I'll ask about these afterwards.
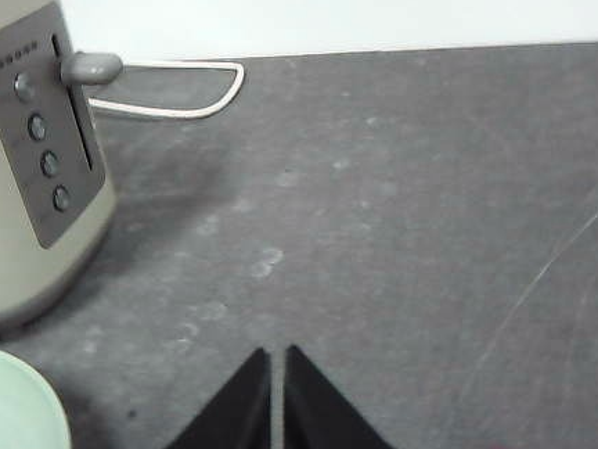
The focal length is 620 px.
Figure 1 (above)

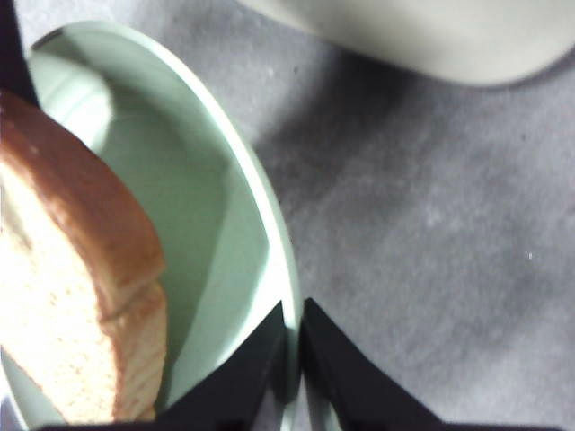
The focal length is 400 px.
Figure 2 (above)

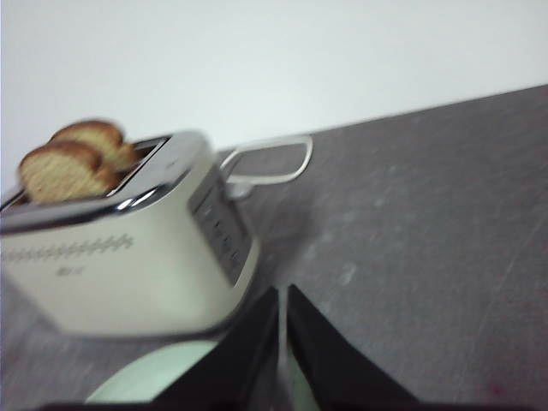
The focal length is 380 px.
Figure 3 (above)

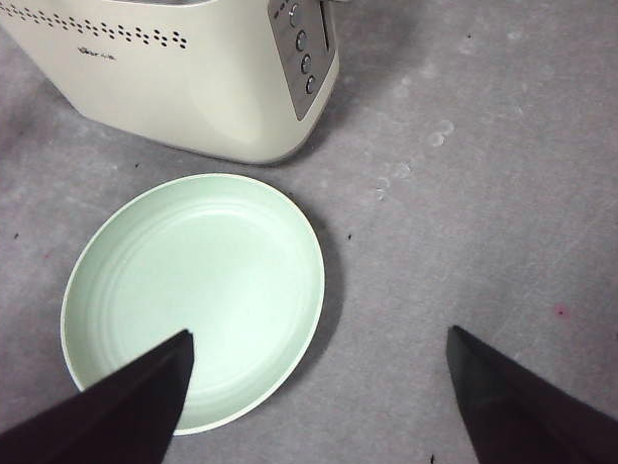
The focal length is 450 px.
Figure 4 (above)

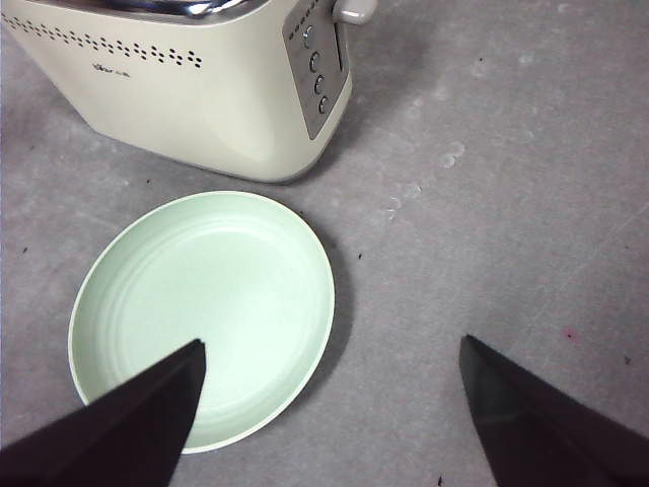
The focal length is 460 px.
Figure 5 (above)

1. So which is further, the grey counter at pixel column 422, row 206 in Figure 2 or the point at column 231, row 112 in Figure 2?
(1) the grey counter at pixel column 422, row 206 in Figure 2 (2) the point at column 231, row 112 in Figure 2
(2)
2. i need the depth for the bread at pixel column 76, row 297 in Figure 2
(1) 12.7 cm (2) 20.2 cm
(1)
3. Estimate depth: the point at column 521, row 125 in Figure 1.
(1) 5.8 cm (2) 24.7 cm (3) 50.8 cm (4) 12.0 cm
(3)
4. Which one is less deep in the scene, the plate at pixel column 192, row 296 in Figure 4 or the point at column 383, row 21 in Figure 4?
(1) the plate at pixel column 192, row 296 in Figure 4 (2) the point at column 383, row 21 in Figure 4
(1)
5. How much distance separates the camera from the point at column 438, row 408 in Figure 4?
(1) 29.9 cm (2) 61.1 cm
(1)
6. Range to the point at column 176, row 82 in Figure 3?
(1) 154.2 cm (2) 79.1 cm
(2)
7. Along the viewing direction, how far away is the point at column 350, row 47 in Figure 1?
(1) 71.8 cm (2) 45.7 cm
(1)
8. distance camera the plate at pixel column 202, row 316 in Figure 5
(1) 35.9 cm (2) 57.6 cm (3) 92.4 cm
(1)
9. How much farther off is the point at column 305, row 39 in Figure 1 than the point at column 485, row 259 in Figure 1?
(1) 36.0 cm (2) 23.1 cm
(1)
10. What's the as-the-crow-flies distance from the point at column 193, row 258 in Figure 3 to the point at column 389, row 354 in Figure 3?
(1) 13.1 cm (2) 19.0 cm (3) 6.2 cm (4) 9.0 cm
(2)
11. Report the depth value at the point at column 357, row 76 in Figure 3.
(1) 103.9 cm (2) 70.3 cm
(2)
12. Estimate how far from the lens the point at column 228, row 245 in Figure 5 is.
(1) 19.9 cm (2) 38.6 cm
(2)
